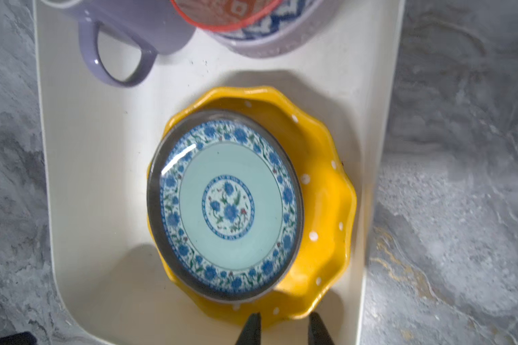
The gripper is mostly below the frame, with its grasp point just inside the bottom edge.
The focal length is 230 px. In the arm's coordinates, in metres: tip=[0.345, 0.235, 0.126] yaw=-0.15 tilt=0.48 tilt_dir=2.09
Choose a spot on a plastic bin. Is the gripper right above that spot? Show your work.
Plastic bin: pixel (86, 175)
Where the gripper would land: (318, 247)
Gap right in the image ≈ -0.212 m
Gap up in the image ≈ 0.058 m
Image right, in the arm's axes = (cos(yaw), sin(yaw)) = (cos(-0.15), sin(-0.15)) = (0.989, -0.149)
Image up, in the arm's axes = (-sin(yaw), cos(yaw)) = (0.149, 0.989)
Move = gap right × image right + gap up × image up = -0.212 × (0.989, -0.149) + 0.058 × (0.149, 0.989) = (-0.201, 0.089) m
Goal = tip + move = (0.345, 0.235) + (-0.201, 0.089) = (0.144, 0.324) m
Distance to move = √((-0.201)² + 0.089²) = 0.220 m
Lined up (within 0.02 m)? 0.220 ≥ 0.02, so no
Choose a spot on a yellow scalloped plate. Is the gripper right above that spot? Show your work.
Yellow scalloped plate: pixel (325, 210)
Where the gripper would land: (318, 247)
Gap right in the image ≈ 0.005 m
Gap up in the image ≈ 0.031 m
Image right, in the arm's axes = (cos(yaw), sin(yaw)) = (cos(-0.15), sin(-0.15)) = (0.989, -0.149)
Image up, in the arm's axes = (-sin(yaw), cos(yaw)) = (0.149, 0.989)
Move = gap right × image right + gap up × image up = 0.005 × (0.989, -0.149) + 0.031 × (0.149, 0.989) = (0.010, 0.030) m
Goal = tip + move = (0.345, 0.235) + (0.010, 0.030) = (0.355, 0.265) m
Distance to move = √(0.010² + 0.030²) = 0.032 m
Lined up (within 0.02 m)? 0.032 ≥ 0.02, so no
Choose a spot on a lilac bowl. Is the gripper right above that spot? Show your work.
Lilac bowl: pixel (268, 45)
Where the gripper would land: (318, 247)
Gap right in the image ≈ -0.024 m
Gap up in the image ≈ 0.132 m
Image right, in the arm's axes = (cos(yaw), sin(yaw)) = (cos(-0.15), sin(-0.15)) = (0.989, -0.149)
Image up, in the arm's axes = (-sin(yaw), cos(yaw)) = (0.149, 0.989)
Move = gap right × image right + gap up × image up = -0.024 × (0.989, -0.149) + 0.132 × (0.149, 0.989) = (-0.004, 0.134) m
Goal = tip + move = (0.345, 0.235) + (-0.004, 0.134) = (0.341, 0.369) m
Distance to move = √((-0.004)² + 0.134²) = 0.134 m
Lined up (within 0.02 m)? 0.134 ≥ 0.02, so no
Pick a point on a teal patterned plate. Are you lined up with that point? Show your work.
Teal patterned plate: pixel (229, 207)
Where the gripper would land: (318, 247)
Gap right in the image ≈ -0.079 m
Gap up in the image ≈ 0.030 m
Image right, in the arm's axes = (cos(yaw), sin(yaw)) = (cos(-0.15), sin(-0.15)) = (0.989, -0.149)
Image up, in the arm's axes = (-sin(yaw), cos(yaw)) = (0.149, 0.989)
Move = gap right × image right + gap up × image up = -0.079 × (0.989, -0.149) + 0.030 × (0.149, 0.989) = (-0.074, 0.041) m
Goal = tip + move = (0.345, 0.235) + (-0.074, 0.041) = (0.271, 0.276) m
Distance to move = √((-0.074)² + 0.041²) = 0.085 m
Lined up (within 0.02 m)? 0.085 ≥ 0.02, so no
